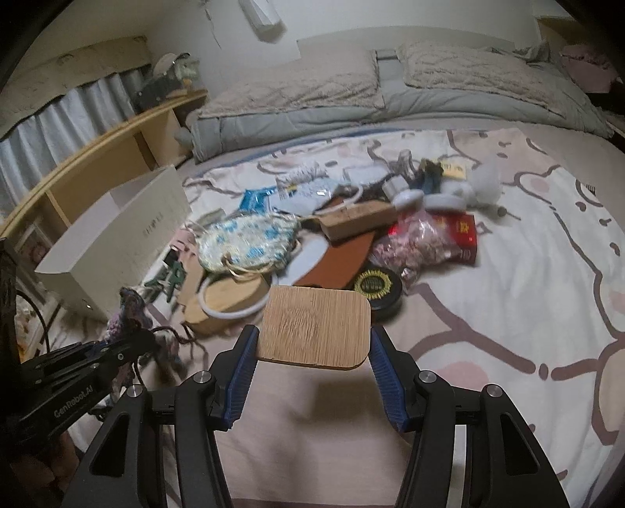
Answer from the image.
Question: How far does the spot at pixel 173,182 lie from the point of view of this shot (centimeters)?
Answer: 39.3 cm.

Question: How far does the spot at pixel 371,222 lie from the point of view of this shot (centimeters)?
Answer: 22.3 cm.

Question: How far does the spot at pixel 458,229 lie from the point of view of this shot (centimeters)?
Answer: 19.6 cm.

Question: How far does the spot at pixel 184,263 lie from the point of view of this shot (centimeters)?
Answer: 28.9 cm.

Question: How far does the spot at pixel 510,333 lie from the point of view of this shot (centimeters)?
Answer: 13.2 cm.

